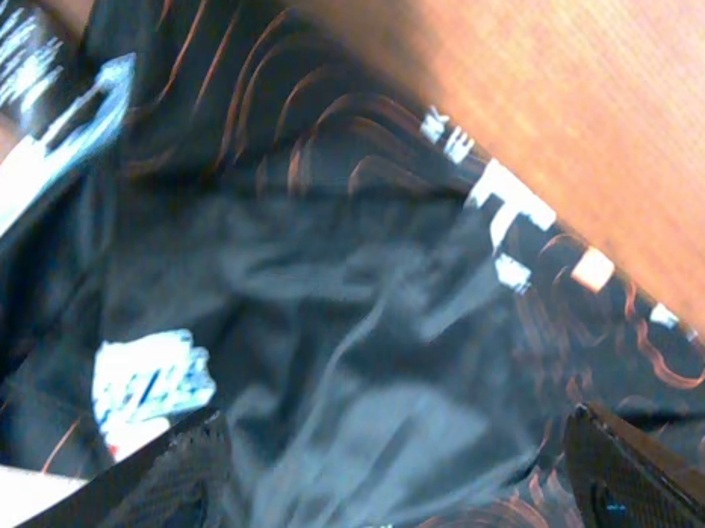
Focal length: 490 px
**Question:** how far is the black cloth near [268, 227] away from the gripper tips
[centimetres] Round it. Number only.
**Answer:** 12

